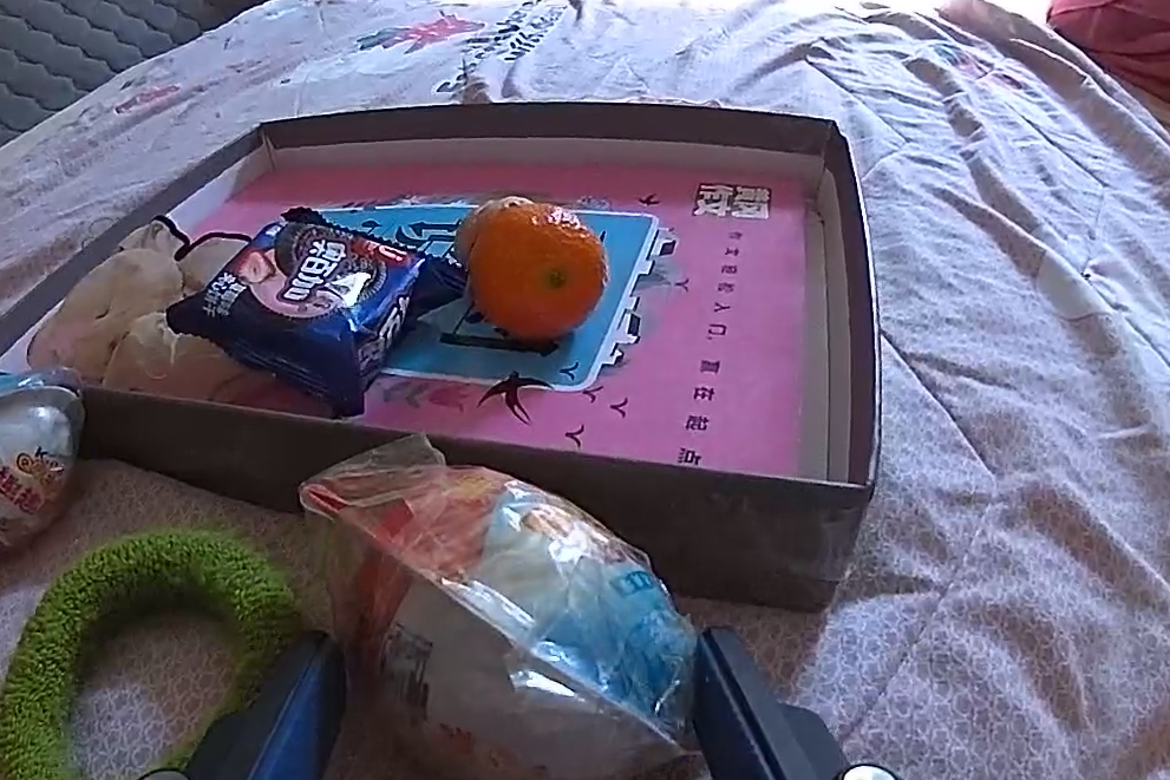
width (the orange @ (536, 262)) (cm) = 4.2
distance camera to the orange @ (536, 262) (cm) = 20.2
